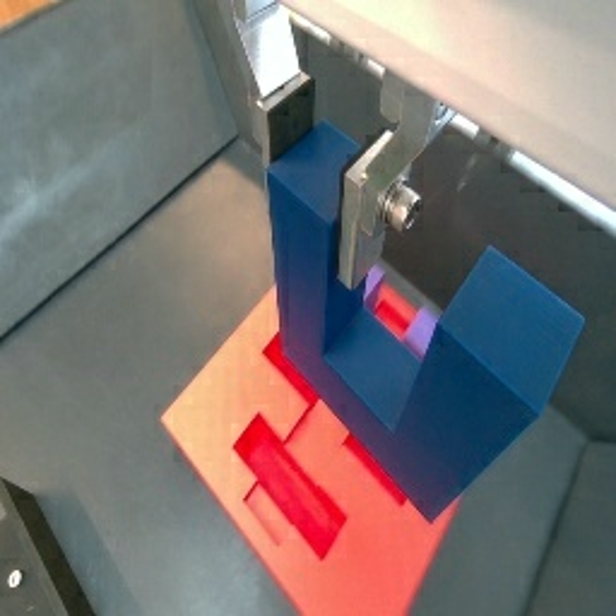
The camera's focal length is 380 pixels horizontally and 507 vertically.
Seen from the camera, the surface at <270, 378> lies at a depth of 358 millimeters.
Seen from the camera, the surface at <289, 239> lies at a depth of 146 millimeters.
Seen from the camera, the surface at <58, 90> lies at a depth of 453 millimeters.
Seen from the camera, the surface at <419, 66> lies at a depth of 75 millimeters.
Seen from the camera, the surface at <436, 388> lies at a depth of 122 millimeters.
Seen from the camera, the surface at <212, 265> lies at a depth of 477 millimeters.
